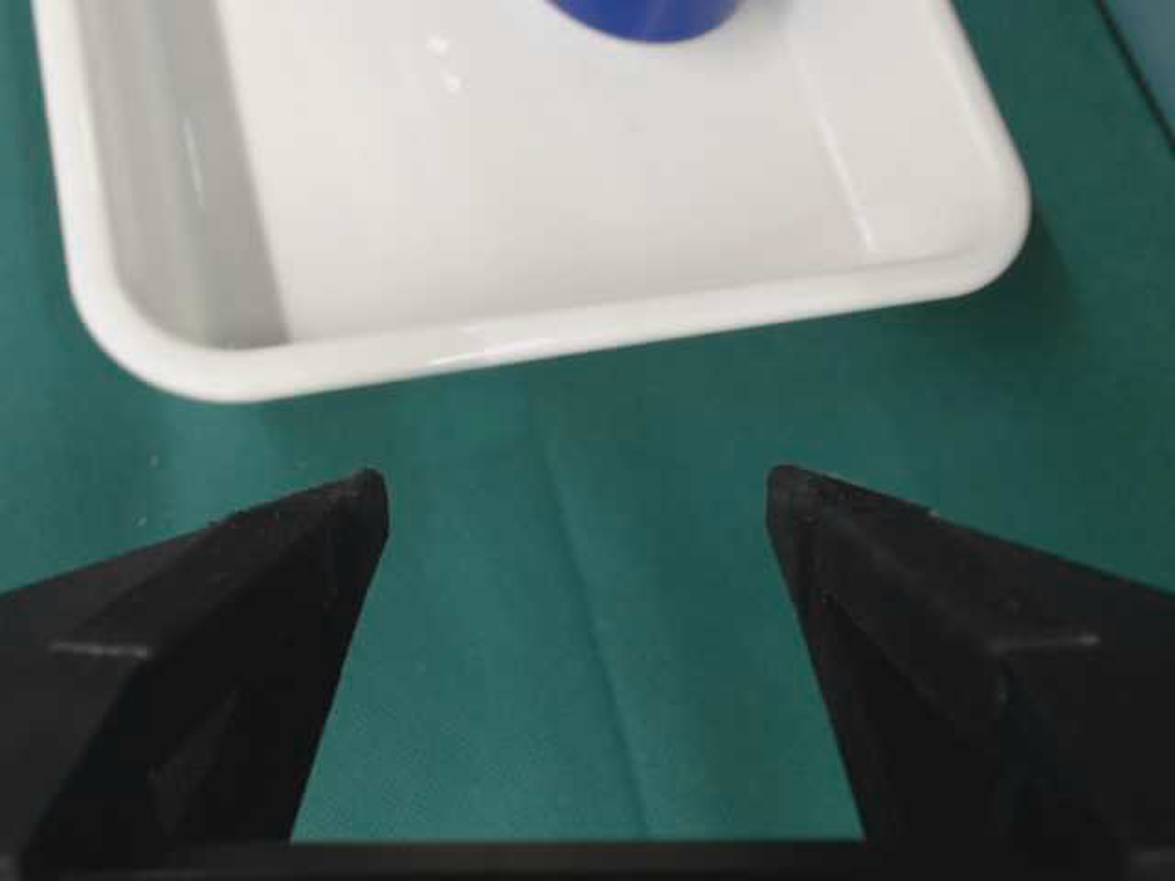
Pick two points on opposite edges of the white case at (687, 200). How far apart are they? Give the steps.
Real size ≈ 22.4 cm
Edges: (59, 200), (1030, 200)
Size in pixels = 1030 - 59 = 971 px
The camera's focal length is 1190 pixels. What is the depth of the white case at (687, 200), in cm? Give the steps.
Depth = focal length * real size / size in pixels = 1190 * 22.4 / 971 = 27.5 cm
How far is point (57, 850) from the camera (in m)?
0.078
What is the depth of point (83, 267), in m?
0.238
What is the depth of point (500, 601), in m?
0.274
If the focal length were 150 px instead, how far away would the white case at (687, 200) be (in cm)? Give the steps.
Depth = focal length * real size / size in pixels = 150 * 22.4 / 971 = 3.5 cm
